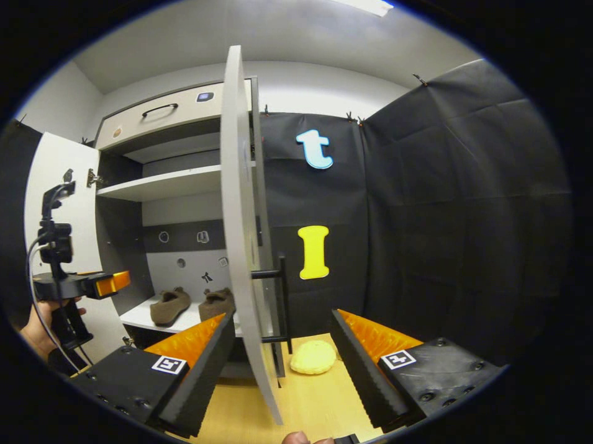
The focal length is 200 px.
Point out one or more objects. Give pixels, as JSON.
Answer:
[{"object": "wooden floor", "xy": [314, 401]}]

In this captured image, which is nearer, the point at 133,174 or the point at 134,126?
the point at 134,126

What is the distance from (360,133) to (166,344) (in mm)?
1324

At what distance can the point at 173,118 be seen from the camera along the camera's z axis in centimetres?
36.1

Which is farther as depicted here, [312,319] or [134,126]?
[312,319]

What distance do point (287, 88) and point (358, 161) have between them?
745 mm

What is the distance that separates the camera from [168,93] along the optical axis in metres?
0.36

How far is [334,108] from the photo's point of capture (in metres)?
1.10

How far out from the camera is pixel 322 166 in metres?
1.01

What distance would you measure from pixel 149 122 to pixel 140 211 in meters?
0.43

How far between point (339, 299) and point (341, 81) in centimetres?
171.4

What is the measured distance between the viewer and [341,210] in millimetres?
1020

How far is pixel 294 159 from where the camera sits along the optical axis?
98.7 centimetres

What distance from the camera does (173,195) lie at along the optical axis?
60.5cm

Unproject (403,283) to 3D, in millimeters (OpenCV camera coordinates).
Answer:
(517, 321, 803)

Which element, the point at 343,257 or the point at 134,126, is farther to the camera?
the point at 343,257

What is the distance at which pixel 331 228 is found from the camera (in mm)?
1005

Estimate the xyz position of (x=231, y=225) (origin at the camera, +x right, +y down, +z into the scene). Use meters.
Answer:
(-0.050, 0.003, 0.149)
